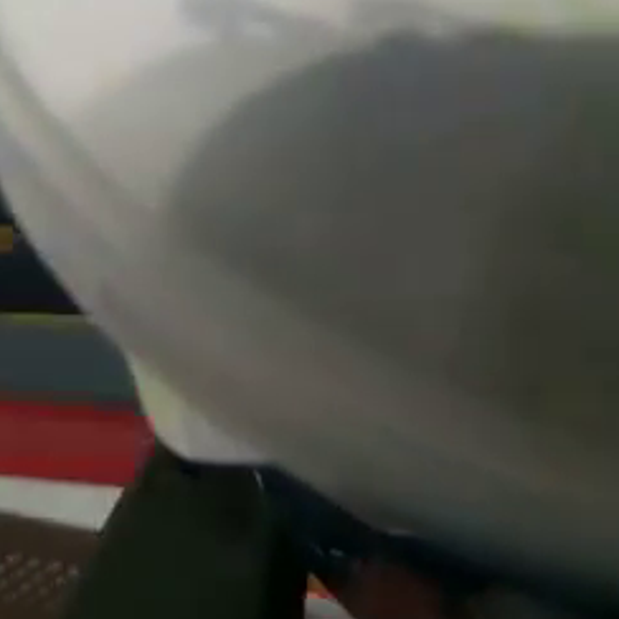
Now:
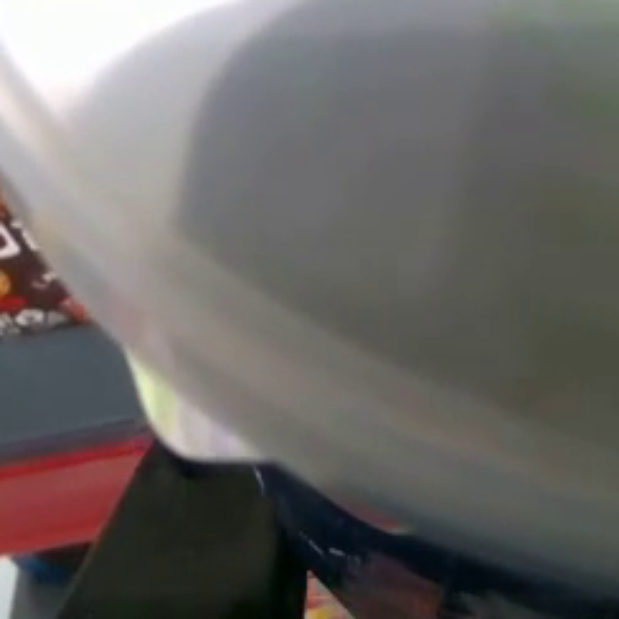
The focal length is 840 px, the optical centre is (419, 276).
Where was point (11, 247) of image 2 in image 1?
hidden
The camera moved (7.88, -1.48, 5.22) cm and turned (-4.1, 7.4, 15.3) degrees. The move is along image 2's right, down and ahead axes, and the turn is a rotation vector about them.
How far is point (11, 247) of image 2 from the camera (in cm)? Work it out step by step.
Same point in image 1: hidden, so can't triangulate
Depth ≈ 32.8 cm
